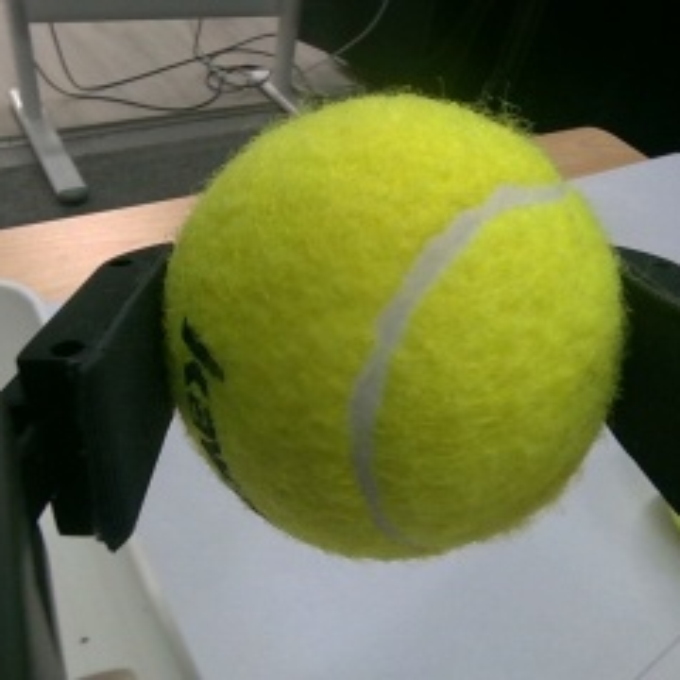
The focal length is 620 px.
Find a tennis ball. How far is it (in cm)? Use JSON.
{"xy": [395, 304], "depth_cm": 7.2}
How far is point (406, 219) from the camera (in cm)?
7.3
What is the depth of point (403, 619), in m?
0.250
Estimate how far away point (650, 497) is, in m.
0.322
